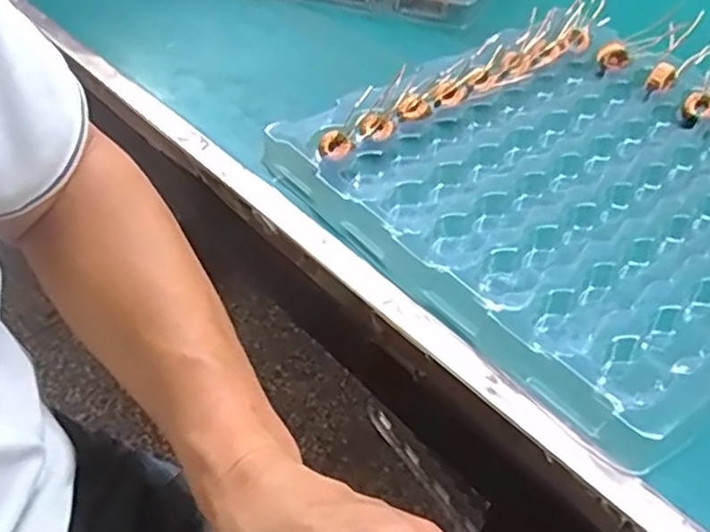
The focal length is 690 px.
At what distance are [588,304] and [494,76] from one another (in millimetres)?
198

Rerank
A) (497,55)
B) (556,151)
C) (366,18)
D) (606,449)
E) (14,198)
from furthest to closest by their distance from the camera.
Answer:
(366,18), (497,55), (556,151), (14,198), (606,449)

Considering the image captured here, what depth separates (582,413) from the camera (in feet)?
0.995

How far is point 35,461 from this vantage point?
1.030 feet

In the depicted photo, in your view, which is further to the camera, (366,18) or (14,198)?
(366,18)

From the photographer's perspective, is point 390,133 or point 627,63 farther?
point 627,63

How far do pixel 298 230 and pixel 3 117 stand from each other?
161mm

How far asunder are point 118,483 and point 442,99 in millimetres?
319

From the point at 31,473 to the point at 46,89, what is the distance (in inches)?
7.07

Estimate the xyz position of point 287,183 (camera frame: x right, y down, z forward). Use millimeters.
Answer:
(-42, -52, 428)

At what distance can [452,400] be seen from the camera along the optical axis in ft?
1.097

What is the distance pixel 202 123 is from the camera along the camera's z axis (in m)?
0.475

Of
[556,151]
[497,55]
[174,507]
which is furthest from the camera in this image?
[497,55]

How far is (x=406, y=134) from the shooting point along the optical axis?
1.477ft

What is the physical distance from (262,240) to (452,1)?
11.46 inches

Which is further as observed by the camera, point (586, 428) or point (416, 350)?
point (416, 350)

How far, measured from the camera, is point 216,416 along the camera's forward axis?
0.967 feet

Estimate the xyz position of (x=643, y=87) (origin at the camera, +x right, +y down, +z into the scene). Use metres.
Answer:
(0.201, -0.125, 0.493)

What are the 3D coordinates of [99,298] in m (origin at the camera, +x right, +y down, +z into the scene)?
(-0.130, 0.017, 0.344)

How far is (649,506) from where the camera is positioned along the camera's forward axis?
10.98 inches

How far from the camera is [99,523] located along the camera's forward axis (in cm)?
35.1

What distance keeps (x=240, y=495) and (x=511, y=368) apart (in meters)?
0.138

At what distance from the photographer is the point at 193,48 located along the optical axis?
57.0 centimetres
